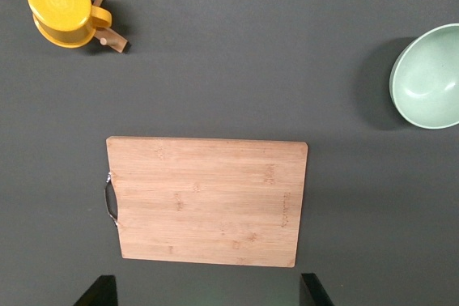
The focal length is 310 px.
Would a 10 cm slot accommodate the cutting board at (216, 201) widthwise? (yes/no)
no

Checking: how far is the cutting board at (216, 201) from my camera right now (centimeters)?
54.7

